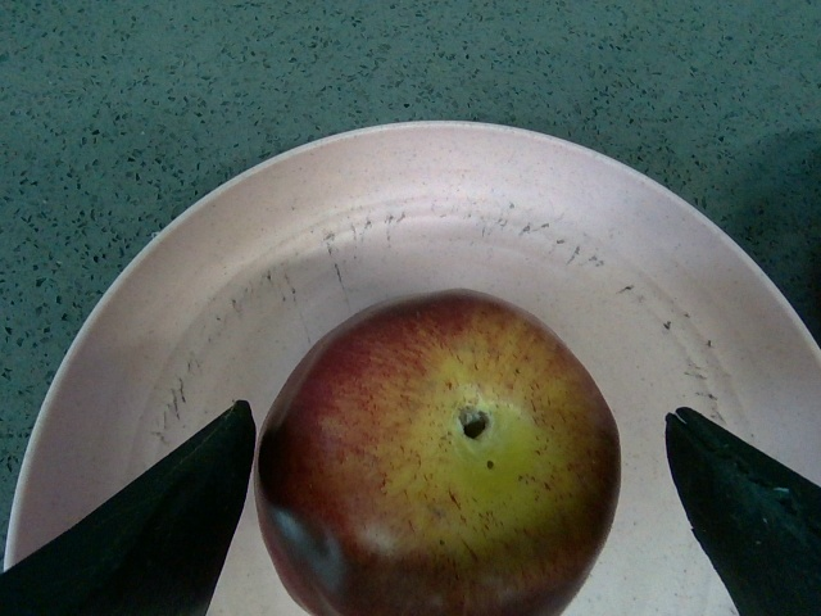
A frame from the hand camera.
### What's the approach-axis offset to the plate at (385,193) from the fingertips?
About 9.1 centimetres, forward only.

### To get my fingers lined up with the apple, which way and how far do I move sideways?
Just about 0.4 centimetres to the left.

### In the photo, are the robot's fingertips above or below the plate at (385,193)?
In the photo, the robot's fingertips are below the plate at (385,193).

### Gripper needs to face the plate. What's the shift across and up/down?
Move 1.7 centimetres to the left and 1.9 centimetres up.

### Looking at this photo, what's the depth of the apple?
Its depth is about 8.5 centimetres.

